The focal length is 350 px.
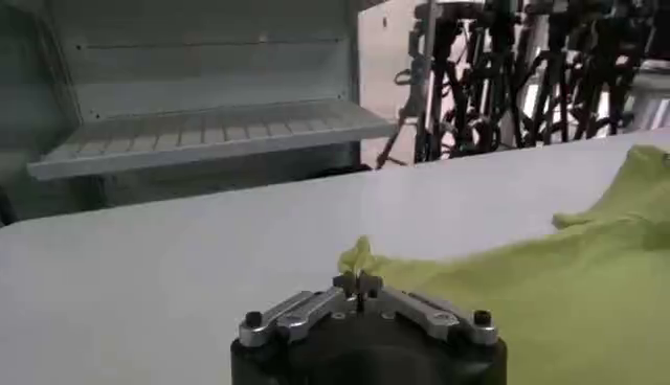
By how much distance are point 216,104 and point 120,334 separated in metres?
1.03

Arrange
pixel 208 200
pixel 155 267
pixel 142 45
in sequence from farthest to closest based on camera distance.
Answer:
pixel 142 45
pixel 208 200
pixel 155 267

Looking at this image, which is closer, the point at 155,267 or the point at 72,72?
the point at 155,267

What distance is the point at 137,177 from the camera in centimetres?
115.0

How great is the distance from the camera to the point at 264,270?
32.2cm

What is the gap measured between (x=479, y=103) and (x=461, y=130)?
19.7cm

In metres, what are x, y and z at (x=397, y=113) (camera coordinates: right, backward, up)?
(0.248, -1.401, 0.338)

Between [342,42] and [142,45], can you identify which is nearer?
[142,45]

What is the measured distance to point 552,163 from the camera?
0.56m

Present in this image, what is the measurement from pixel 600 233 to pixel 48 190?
1081 mm

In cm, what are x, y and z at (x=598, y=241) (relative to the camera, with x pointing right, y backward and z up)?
(24.6, -32.2, -4.2)

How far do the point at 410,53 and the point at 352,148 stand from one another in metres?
0.41

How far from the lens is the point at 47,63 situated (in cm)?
95.5

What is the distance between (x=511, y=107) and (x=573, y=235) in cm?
125.9

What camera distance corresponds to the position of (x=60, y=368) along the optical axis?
0.23 m

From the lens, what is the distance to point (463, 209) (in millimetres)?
424

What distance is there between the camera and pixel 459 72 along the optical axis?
1.11 m

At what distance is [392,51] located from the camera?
4.283 ft

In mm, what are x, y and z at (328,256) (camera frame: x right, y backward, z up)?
(-8, -341, -59)

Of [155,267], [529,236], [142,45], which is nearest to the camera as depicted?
[155,267]

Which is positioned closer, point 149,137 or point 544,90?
point 149,137

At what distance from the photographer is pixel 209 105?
1163 millimetres

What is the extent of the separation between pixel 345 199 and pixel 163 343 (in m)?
0.27
